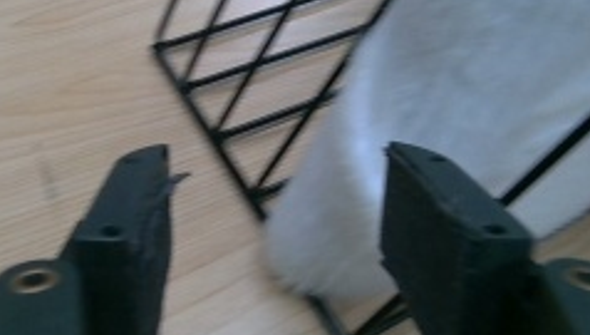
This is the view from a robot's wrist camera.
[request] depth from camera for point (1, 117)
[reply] 215 millimetres
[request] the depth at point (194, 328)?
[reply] 178 millimetres
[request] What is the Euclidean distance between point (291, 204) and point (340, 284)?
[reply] 31 millimetres
